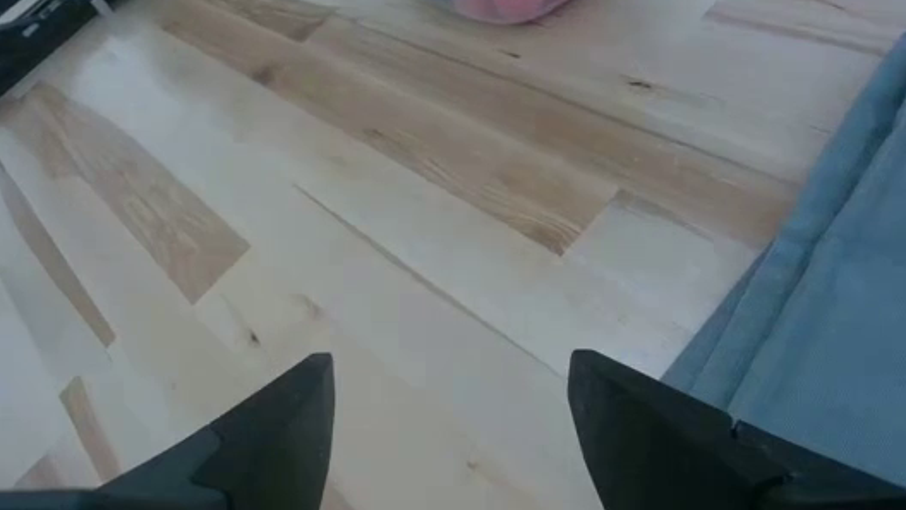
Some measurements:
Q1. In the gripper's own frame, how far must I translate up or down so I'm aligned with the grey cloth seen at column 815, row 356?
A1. In the end effector's frame, the vertical correction needed to align with the grey cloth seen at column 815, row 356 is 0.03 m down.

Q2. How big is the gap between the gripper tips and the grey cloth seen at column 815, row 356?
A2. About 0.15 m from the grey cloth seen at column 815, row 356.

